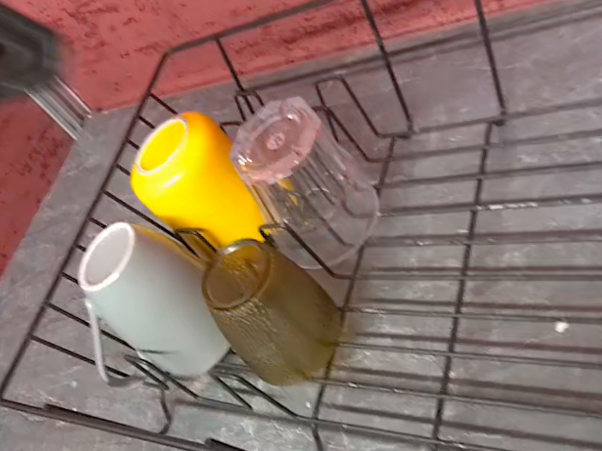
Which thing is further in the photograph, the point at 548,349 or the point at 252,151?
the point at 252,151

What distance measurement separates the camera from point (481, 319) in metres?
0.375

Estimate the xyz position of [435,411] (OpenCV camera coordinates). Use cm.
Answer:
(8.3, 11.0, 35.5)

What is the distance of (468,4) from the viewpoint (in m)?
0.569

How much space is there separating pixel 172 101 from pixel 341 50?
0.228 m

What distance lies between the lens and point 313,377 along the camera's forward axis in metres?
0.378

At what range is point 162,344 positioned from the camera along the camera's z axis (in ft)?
1.315

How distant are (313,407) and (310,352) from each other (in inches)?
1.98

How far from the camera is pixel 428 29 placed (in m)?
0.601

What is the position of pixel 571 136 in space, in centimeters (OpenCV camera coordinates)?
(18.8, -5.5, 42.4)

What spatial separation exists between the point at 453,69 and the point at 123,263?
32.2cm

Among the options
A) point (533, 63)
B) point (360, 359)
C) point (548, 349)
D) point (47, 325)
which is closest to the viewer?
point (548, 349)

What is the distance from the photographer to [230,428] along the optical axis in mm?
420

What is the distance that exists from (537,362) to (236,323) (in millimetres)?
180

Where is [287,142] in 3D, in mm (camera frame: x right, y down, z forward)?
(-10, -48, 387)

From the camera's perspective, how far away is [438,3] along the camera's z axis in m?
0.577

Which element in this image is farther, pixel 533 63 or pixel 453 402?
pixel 533 63

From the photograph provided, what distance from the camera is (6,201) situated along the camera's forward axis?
0.804m

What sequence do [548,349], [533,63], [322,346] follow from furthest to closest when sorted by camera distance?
[533,63]
[322,346]
[548,349]

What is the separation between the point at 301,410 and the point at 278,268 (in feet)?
0.367

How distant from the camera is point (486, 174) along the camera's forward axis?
43.9cm

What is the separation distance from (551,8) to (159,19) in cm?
42.3
